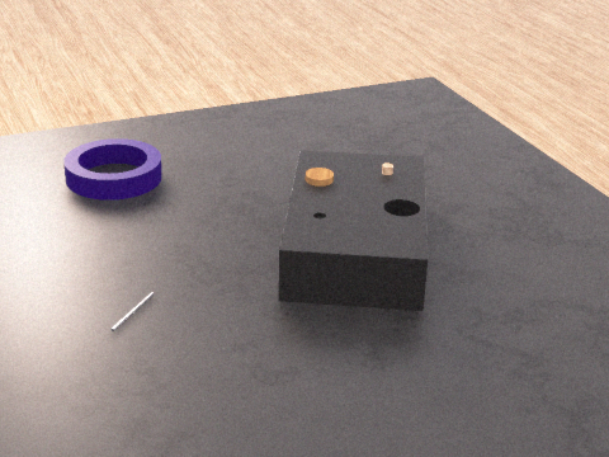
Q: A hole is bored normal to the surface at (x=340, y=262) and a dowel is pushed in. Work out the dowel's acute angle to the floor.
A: 0 degrees
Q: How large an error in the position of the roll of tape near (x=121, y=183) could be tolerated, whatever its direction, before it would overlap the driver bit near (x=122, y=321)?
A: 196 millimeters
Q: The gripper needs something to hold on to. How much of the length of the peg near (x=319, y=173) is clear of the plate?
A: 7 millimeters
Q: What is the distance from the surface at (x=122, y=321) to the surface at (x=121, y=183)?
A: 240 millimeters
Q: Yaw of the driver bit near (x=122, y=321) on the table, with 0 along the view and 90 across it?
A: 24 degrees
